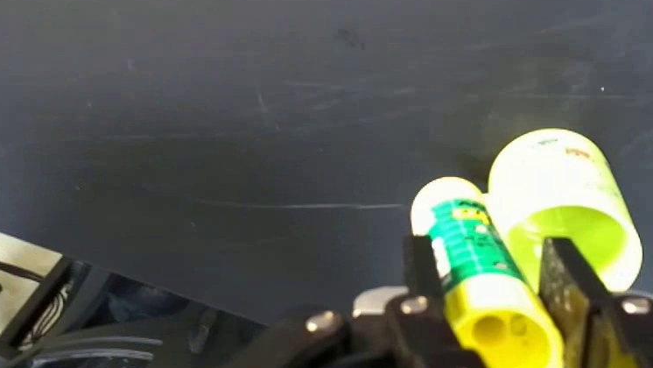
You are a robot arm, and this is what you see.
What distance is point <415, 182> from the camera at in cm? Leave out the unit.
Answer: 47.4
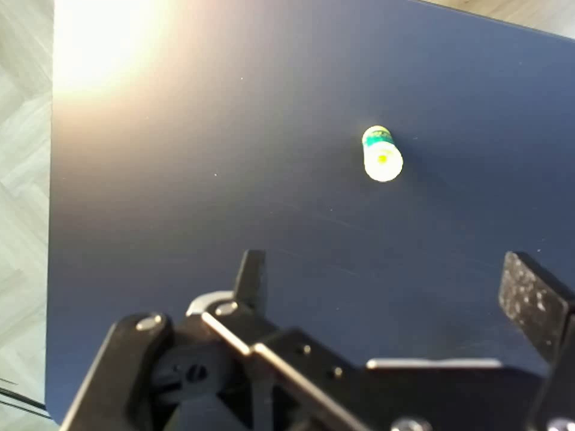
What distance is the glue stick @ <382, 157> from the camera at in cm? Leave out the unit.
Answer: 38.2
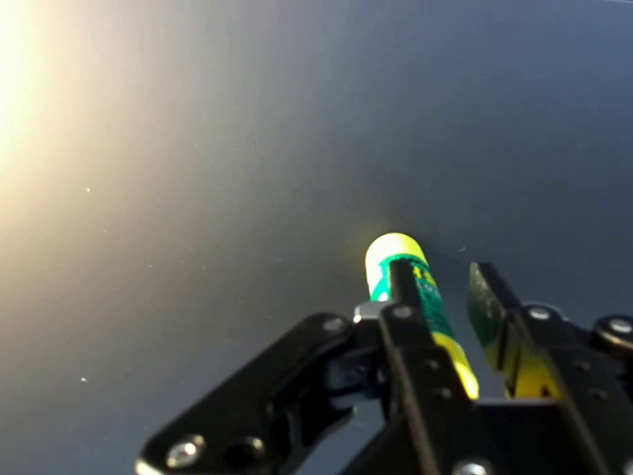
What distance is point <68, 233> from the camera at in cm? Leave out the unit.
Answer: 26.6
